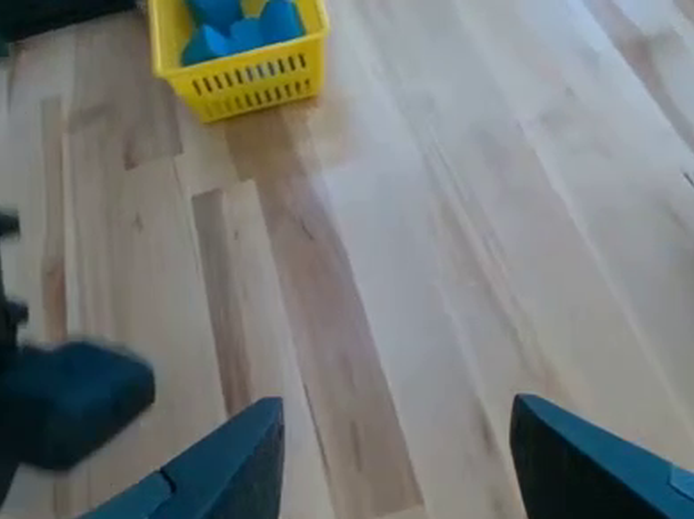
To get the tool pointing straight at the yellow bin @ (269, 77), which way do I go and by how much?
Left by 6.6 cm; up by 7.3 cm
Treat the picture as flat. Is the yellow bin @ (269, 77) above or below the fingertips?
Above
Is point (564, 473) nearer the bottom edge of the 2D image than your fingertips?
Yes
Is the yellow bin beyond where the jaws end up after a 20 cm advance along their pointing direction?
Yes
